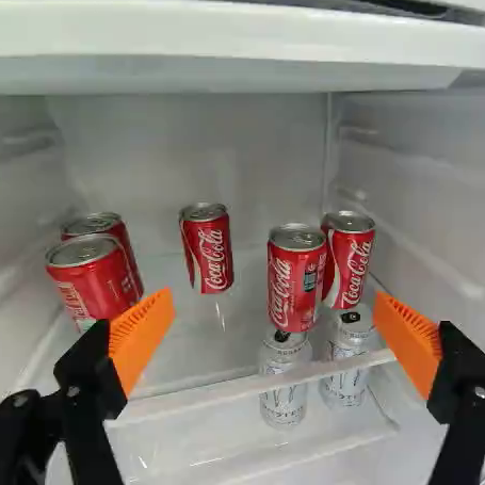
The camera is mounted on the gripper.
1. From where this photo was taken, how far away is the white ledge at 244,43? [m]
Approximately 0.09 m
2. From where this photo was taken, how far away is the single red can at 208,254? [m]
Approximately 0.29 m
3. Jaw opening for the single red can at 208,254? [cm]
Approximately 5 cm
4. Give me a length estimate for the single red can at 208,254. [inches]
Approximately 4 in
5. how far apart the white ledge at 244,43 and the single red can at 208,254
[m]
Approximately 0.23 m
